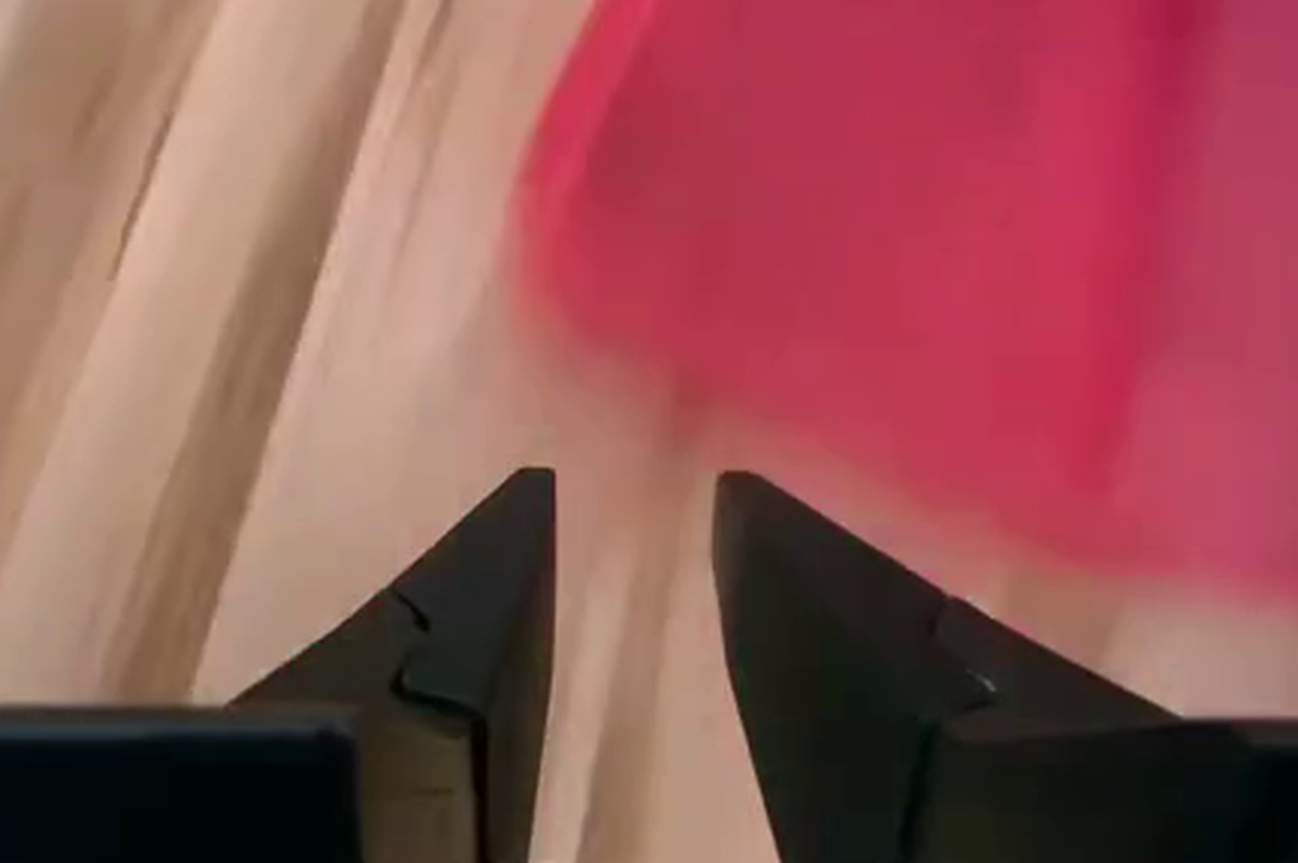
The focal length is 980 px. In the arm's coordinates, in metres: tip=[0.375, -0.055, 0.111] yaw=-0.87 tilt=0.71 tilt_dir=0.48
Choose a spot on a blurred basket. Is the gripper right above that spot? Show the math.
Blurred basket: at (1009, 191)
Where the gripper would land: (526, 601)
Error right in the picture ≈ 0.128 m
Error up in the picture ≈ 0.107 m
Picture right, in the arm's axes = (cos(yaw), sin(yaw)) = (cos(-0.87), sin(-0.87)) = (0.645, -0.764)
Picture up, in the arm's axes = (-sin(yaw), cos(yaw)) = (0.764, 0.645)
Move = error right × picture right + error up × picture up = 0.128 × (0.645, -0.764) + 0.107 × (0.764, 0.645) = (0.164, -0.029) m
Goal = tip + move = (0.375, -0.055) + (0.164, -0.029) = (0.539, -0.084) m
Length of the move = √(0.164² + (-0.029)²) = 0.167 m
Lined up (within 0.02 m)? 0.167 ≥ 0.02, so no
